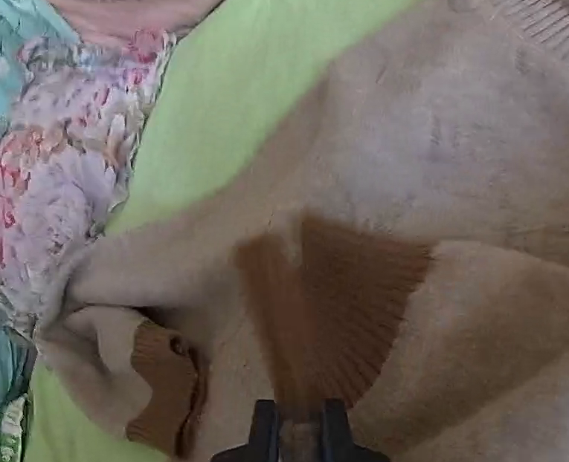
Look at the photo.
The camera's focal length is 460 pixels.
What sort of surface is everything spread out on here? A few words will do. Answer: A plain light green surface
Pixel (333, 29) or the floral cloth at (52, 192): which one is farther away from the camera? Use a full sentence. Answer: Between pixel (333, 29) and the floral cloth at (52, 192), the object deeper in the scene is the floral cloth at (52, 192).
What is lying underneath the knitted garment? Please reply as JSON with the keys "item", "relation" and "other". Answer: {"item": "knitted garment", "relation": "on", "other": "plain light green surface"}
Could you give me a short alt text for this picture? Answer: Gripper over a tan and brown sweater
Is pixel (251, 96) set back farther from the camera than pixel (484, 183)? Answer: Yes.
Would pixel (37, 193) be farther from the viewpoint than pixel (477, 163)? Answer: Yes.
